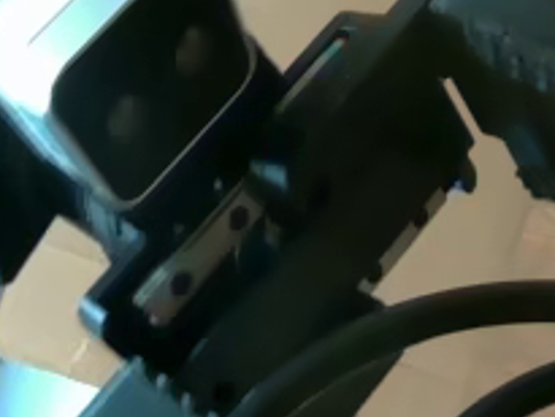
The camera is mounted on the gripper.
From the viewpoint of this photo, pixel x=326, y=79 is 20.4 cm away.
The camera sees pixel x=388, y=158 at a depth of 21.3 cm.
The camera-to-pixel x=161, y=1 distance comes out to 15.2 cm.
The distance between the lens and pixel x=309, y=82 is 20.6 cm.
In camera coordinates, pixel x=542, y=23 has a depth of 19.1 cm.
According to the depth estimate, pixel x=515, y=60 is 19.1 cm from the camera.
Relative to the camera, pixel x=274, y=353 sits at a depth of 21.0 cm.
